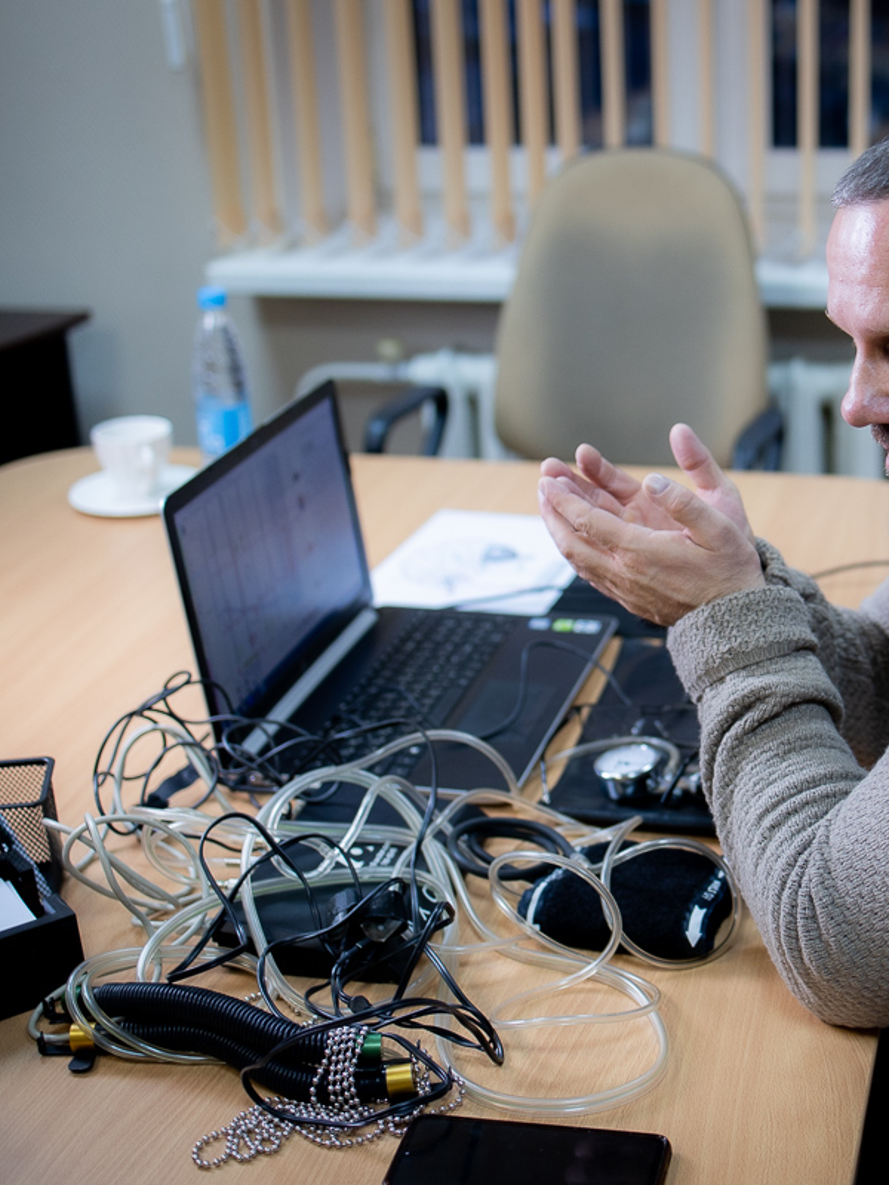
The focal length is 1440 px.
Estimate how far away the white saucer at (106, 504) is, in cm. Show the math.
Edge pixels: (70, 488), (195, 474)
True size ≈ 16.6 cm
Size in pixels = √((195 - 70)² + (488 - 474)²) = 126 px
Depth = focal length × true size / size in pixels = 1440 × 16.6 / 126 = 189.7 cm
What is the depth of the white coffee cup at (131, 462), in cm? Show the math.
Edge pixels: (131, 415), (131, 498)
True size ≈ 11.0 cm
Size in pixels = 498 - 415 = 83 px
Depth = focal length × true size / size in pixels = 1440 × 11.0 / 83 = 190.8 cm
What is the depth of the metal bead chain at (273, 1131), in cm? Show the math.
Edge pixels: (192, 1152), (460, 1087)
True size ≈ 16.9 cm
Size in pixels = √((460 - 192)² + (1152 - 1087)²) = 276 px
Depth = focal length × true size / size in pixels = 1440 × 16.9 / 276 = 88.2 cm
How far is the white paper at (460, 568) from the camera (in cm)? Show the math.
Edge pixels: (377, 566), (574, 577)
True size ≈ 23.1 cm
Size in pixels = √((574 - 377)² + (577 - 566)²) = 197 px
Depth = focal length × true size / size in pixels = 1440 × 23.1 / 197 = 168.9 cm
